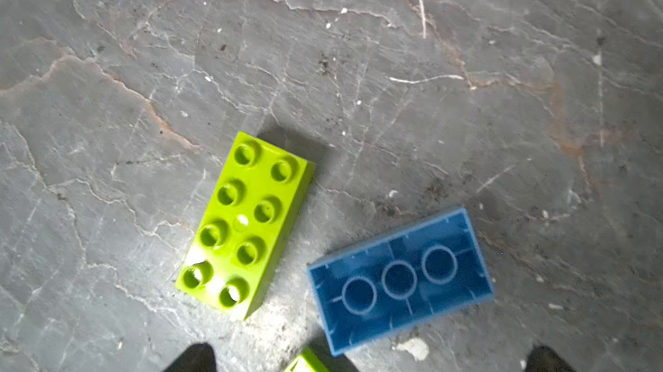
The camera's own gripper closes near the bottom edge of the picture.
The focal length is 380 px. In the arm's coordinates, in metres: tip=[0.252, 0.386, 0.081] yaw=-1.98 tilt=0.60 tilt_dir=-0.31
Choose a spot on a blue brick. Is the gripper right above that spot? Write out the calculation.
Blue brick: pixel (399, 279)
Spot straight below the gripper: (377, 307)
Gap right in the picture ≈ 0.008 m
Gap up in the picture ≈ 0.009 m
Picture right, in the arm's axes = (cos(yaw), sin(yaw)) = (cos(-1.98), sin(-1.98)) = (-0.398, -0.917)
Picture up, in the arm's axes = (-sin(yaw), cos(yaw)) = (0.917, -0.398)
Move = gap right · picture right + gap up · picture up = 0.008 · (-0.398, -0.917) + 0.009 · (0.917, -0.398) = (0.005, -0.011) m
Target = tip + move = (0.252, 0.386) + (0.005, -0.011) = (0.257, 0.375) m
Distance to move = √(0.005² + (-0.011)²) = 0.012 m
Lined up (within 0.02 m)? 0.012 < 0.02, so yes
